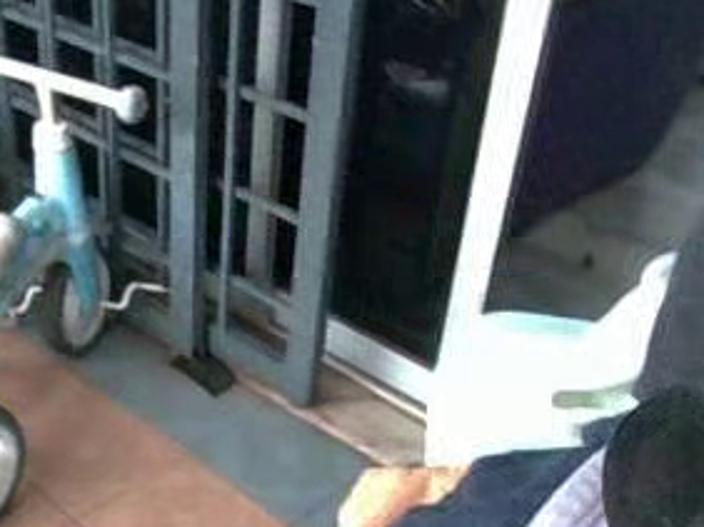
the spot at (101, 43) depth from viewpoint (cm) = 123.2
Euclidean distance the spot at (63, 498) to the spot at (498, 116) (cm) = 63.9
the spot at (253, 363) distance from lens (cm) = 127.4
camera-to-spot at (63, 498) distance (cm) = 109.5
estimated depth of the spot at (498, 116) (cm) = 112.4
